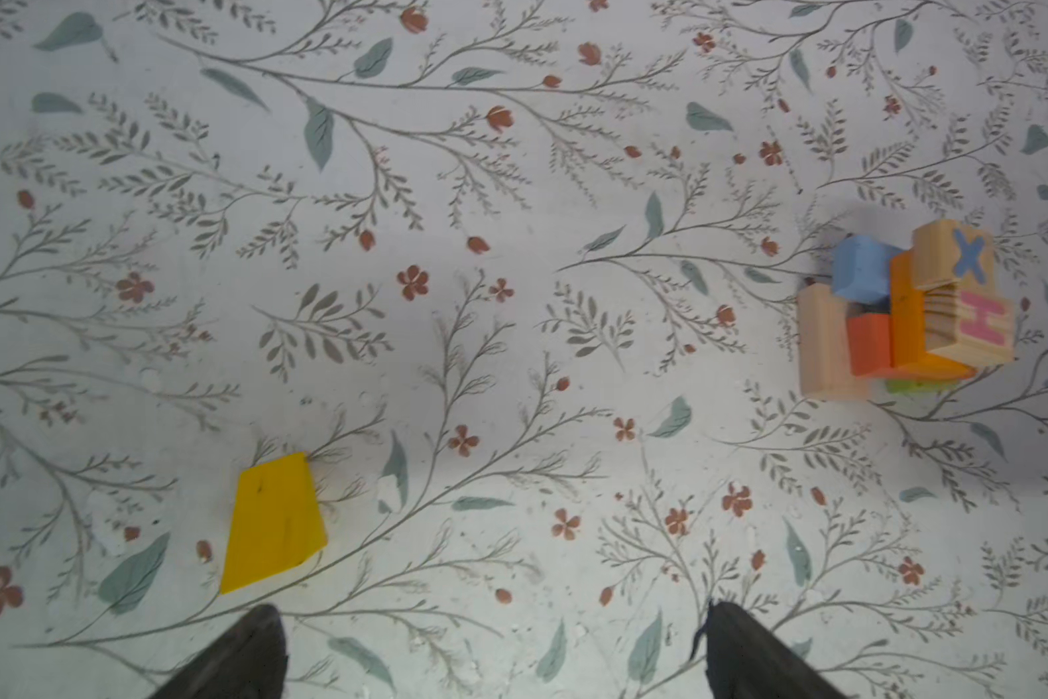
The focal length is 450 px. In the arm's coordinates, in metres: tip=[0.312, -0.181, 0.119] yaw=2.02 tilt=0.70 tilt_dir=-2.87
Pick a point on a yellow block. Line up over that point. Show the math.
Yellow block: at (272, 520)
Where the gripper would land: (460, 549)
Gap right in the image ≈ -0.075 m
Gap up in the image ≈ 0.015 m
Image right, in the arm's axes = (cos(yaw), sin(yaw)) = (cos(2.02), sin(2.02)) = (-0.434, 0.901)
Image up, in the arm's axes = (-sin(yaw), cos(yaw)) = (-0.901, -0.434)
Move = gap right × image right + gap up × image up = -0.075 × (-0.434, 0.901) + 0.015 × (-0.901, -0.434) = (0.019, -0.074) m
Target = tip + move = (0.312, -0.181) + (0.019, -0.074) = (0.331, -0.255) m
Distance to move = √(0.019² + (-0.074)²) = 0.076 m
Lined up before the move (within 0.02 m)? 0.076 ≥ 0.02, so no
